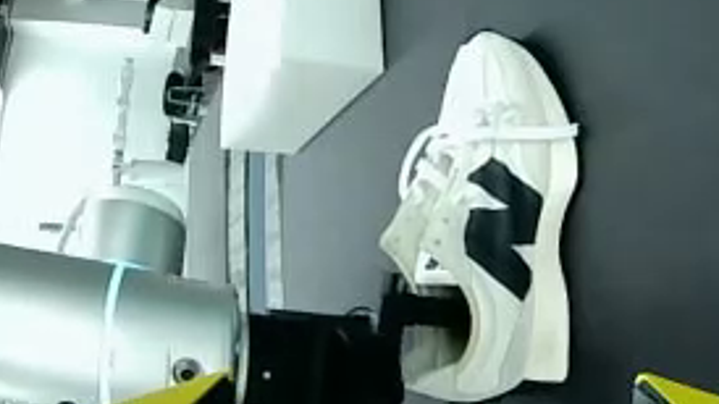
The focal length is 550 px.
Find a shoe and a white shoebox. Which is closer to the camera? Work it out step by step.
Shoe: at (486, 182), depth ≈ 38.6 cm
White shoebox: at (305, 38), depth ≈ 64.1 cm
Depths: 38.6 < 64.1
Closer to the camera: shoe
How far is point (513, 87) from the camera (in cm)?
41.1
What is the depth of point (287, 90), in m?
0.709
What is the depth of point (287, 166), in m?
1.037
